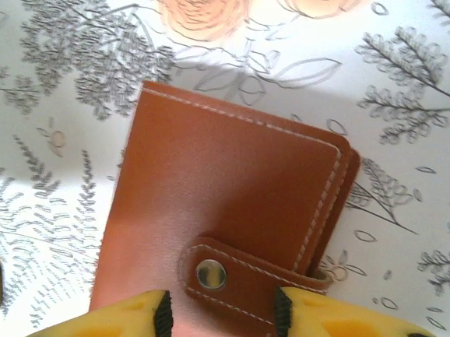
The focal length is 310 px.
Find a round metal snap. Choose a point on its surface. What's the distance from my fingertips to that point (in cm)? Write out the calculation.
Where the fingertips would meet: pixel (223, 302), depth ~ 9.3 cm
Round metal snap: pixel (210, 274), depth ~ 9.7 cm
Ahead = object depth - fingertip depth = 9.7 - 9.3 = 0.4 cm
Right of the fingertips ~ -0.4 cm
Down from the fingertips ~ -0.8 cm
Distance = sqrt(ahead**2 + right**2 + down**2) = sqrt(0.4**2 + (-0.4)**2 + (-0.8)**2) = 1.0 cm
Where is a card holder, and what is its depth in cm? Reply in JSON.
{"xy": [225, 202], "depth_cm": 9.6}
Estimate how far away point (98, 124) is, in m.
0.130
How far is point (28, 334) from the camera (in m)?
0.161
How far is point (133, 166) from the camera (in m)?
0.106
